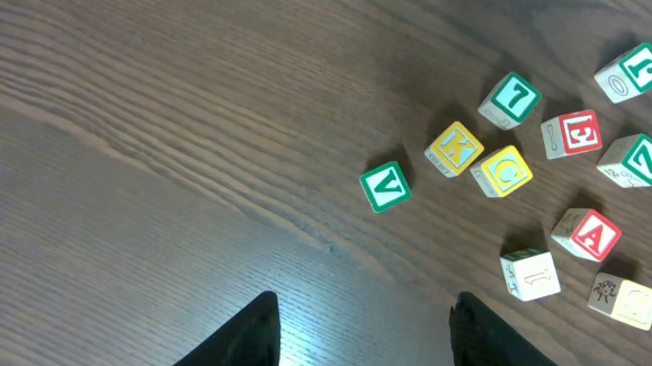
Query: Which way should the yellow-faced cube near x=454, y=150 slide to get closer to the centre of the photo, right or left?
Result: left
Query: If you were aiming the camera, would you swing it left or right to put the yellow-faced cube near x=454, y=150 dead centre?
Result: right
